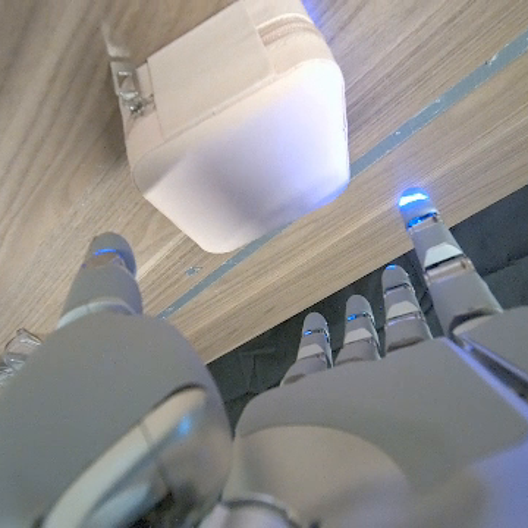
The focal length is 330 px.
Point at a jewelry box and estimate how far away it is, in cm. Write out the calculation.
Location: (233, 125)
Edges: (129, 156), (345, 94)
Size in the image = sqrt((345 - 129)**2 + (156 - 94)**2) = 225 px
Real size ~ 9.0 cm
Depth = focal length * real size / size in the image = 330 * 9.0 / 225 = 13.2 cm
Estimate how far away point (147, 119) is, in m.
0.132
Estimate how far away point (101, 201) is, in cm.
20.6
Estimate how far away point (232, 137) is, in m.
0.129
